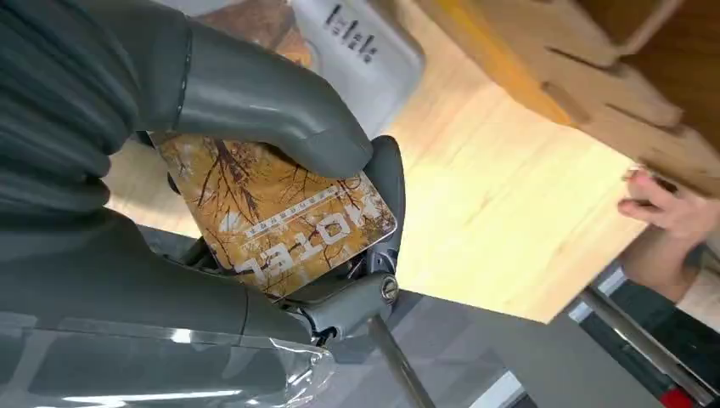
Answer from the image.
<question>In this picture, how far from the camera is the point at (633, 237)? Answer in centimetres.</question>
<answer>It's roughly 44.2 centimetres from the lens.</answer>
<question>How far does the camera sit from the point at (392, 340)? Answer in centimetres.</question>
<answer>Roughly 177.3 centimetres.</answer>
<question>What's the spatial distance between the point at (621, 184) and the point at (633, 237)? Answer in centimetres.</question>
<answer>I get 11.8 centimetres.</answer>
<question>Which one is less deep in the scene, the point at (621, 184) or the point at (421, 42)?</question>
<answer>The point at (421, 42) is nearer.</answer>
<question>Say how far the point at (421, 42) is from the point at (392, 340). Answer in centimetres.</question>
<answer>Estimated: 173.5 centimetres.</answer>
